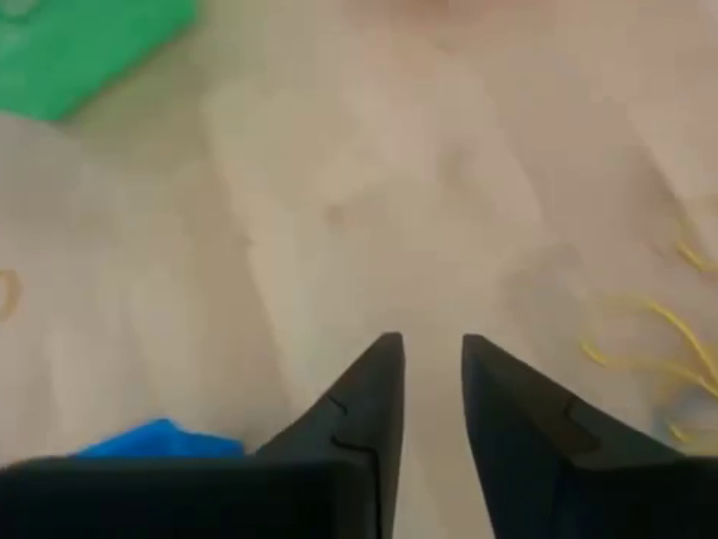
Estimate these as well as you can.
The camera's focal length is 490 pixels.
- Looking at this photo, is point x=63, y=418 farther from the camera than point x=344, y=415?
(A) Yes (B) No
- (A)
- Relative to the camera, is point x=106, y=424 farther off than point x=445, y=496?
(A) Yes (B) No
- (A)
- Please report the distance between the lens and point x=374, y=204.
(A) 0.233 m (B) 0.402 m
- (A)
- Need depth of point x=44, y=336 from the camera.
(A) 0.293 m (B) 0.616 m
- (A)
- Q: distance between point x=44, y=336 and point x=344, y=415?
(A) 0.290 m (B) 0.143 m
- (A)
